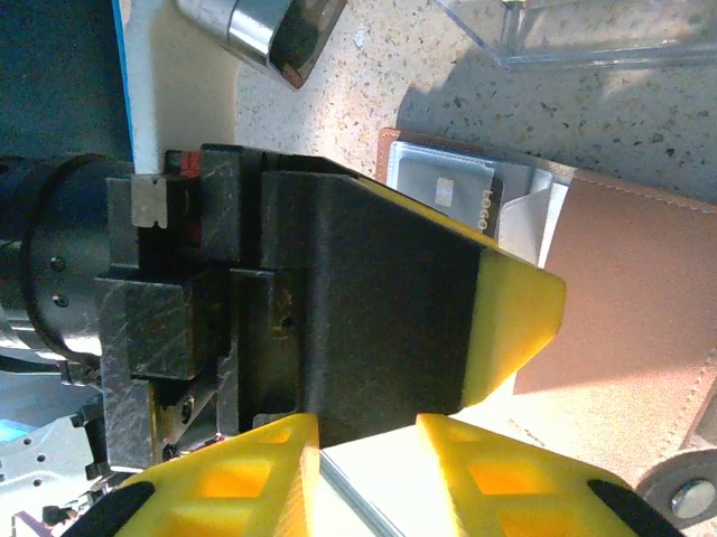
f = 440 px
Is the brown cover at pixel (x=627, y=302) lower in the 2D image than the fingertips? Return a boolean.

False.

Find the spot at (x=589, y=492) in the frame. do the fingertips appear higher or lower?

Higher.

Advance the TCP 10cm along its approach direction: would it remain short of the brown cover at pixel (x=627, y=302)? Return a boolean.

False

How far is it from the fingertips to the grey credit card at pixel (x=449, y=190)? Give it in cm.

11cm.

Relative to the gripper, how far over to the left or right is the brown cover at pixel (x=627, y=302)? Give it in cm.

Right by 9cm.

